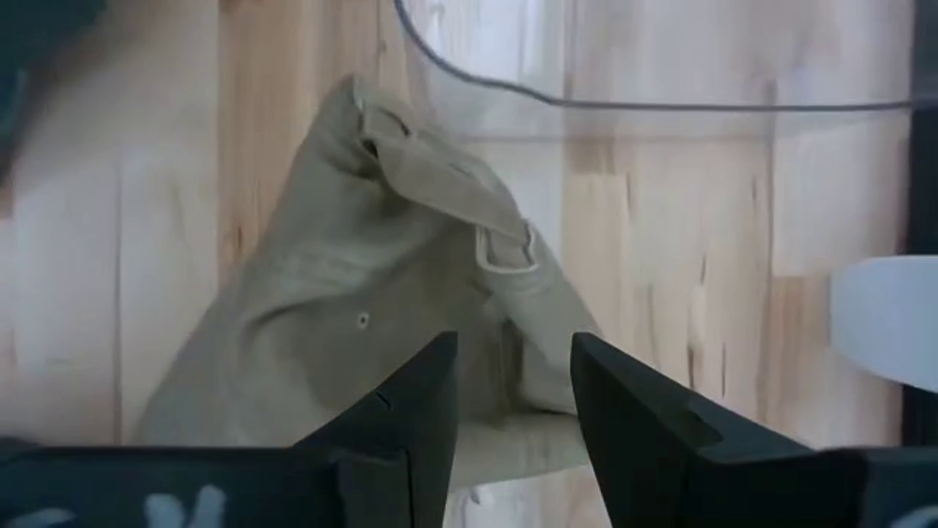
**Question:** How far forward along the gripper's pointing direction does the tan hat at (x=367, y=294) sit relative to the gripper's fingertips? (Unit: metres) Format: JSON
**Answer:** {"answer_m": 0.105}

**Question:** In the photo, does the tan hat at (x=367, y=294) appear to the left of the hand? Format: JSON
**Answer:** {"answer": true}

